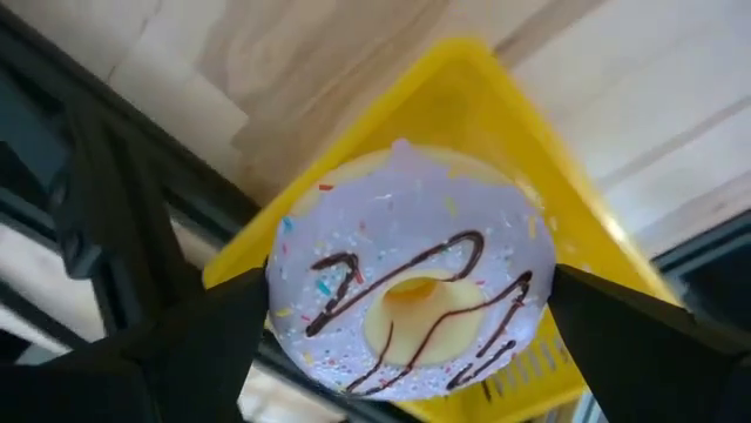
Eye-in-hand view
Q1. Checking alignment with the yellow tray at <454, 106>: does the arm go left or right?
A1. right

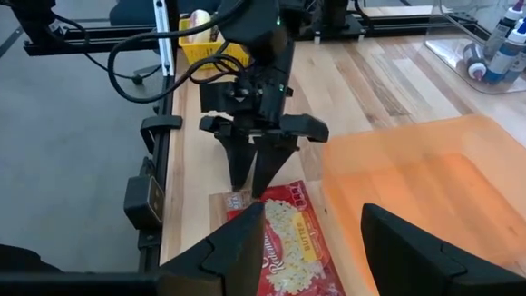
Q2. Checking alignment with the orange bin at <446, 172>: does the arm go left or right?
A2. right

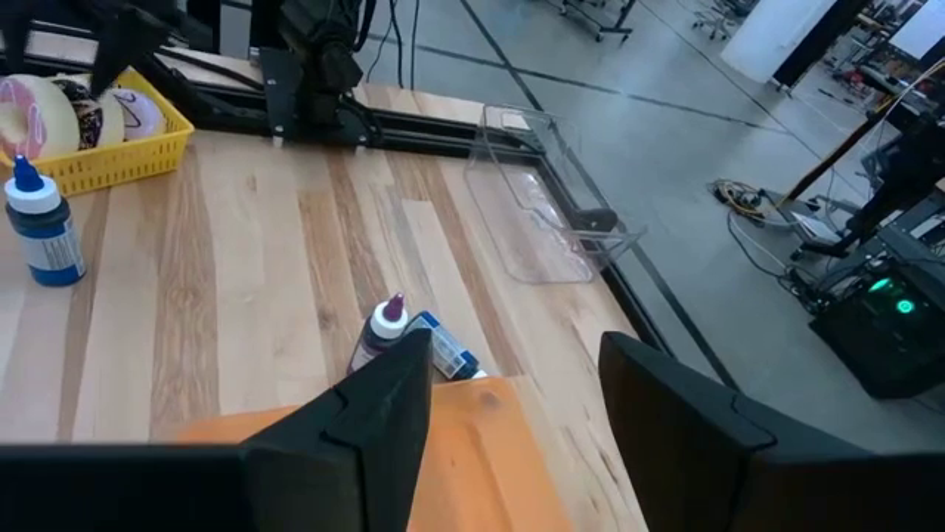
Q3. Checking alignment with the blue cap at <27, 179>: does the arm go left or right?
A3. left

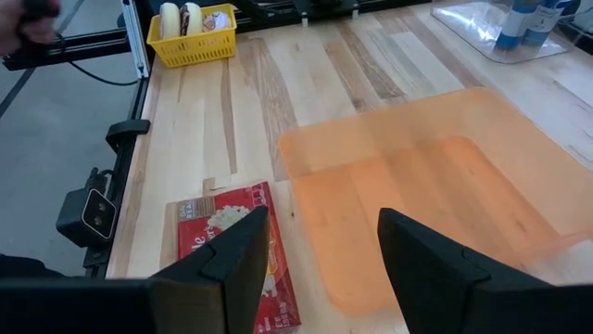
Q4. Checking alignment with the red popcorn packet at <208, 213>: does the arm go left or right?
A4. left

